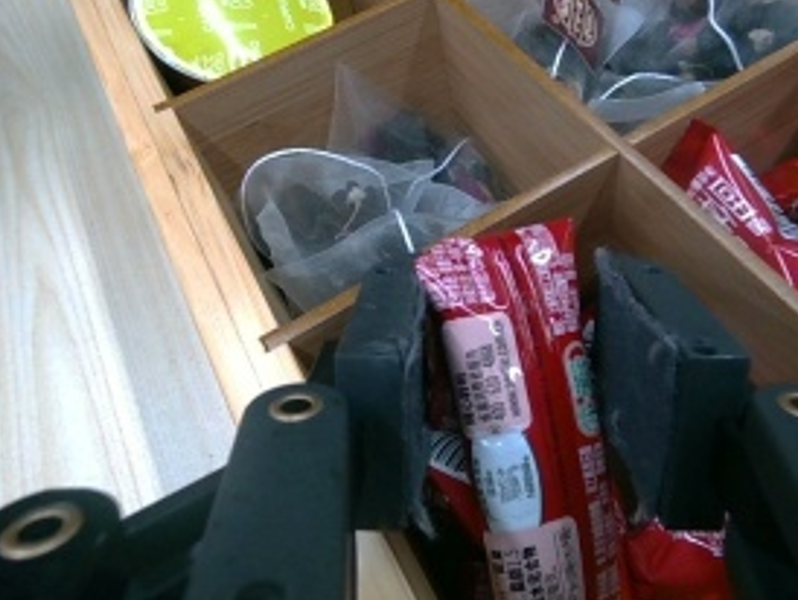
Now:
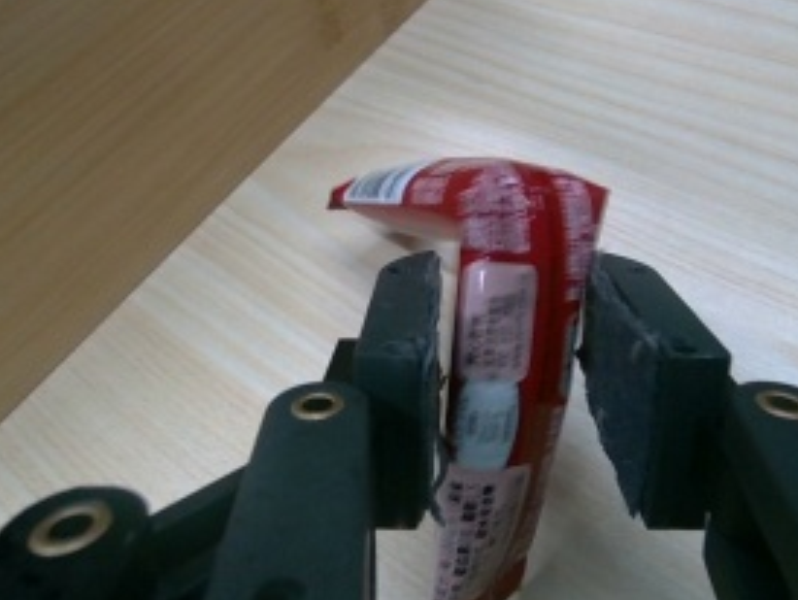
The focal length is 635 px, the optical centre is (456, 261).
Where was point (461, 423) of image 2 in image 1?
moved
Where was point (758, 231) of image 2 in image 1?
out of view
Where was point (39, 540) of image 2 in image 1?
on the gripper
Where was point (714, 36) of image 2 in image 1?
out of view
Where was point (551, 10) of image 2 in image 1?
out of view
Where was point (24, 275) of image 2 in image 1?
out of view
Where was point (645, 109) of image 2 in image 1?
out of view
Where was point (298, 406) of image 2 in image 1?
on the gripper
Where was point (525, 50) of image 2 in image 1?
out of view
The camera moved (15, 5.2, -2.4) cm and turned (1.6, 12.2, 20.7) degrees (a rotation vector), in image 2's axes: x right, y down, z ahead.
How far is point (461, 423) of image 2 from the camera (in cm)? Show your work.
In image 1: it moved, so can't triangulate
Depth: about 8.1 cm
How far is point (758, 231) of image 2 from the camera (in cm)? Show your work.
In image 1: out of view, so can't triangulate
Depth: about 14.9 cm
